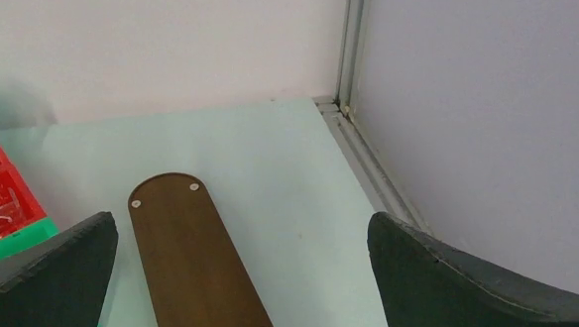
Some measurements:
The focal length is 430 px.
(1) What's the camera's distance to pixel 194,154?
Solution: ~63.9 centimeters.
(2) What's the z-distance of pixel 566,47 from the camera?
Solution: ~35.8 centimeters.
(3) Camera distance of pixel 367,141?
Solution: ~73.0 centimeters.
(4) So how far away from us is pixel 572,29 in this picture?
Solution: ~35.1 centimeters.
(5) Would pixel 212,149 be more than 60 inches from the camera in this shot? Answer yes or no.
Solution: No.
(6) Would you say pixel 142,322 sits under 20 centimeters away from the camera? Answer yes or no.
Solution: No.
